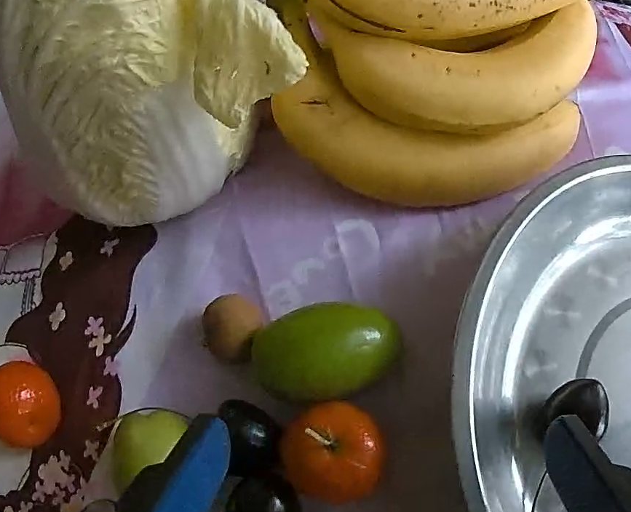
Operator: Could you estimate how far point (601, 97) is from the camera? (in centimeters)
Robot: Approx. 24.1 cm
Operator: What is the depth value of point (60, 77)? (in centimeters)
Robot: Approx. 12.1 cm
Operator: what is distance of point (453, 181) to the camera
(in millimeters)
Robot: Approx. 195 mm
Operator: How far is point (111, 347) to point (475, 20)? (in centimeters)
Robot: Approx. 21.4 cm
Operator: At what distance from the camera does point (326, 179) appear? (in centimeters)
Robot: Approx. 21.6 cm
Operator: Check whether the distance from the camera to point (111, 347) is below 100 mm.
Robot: No
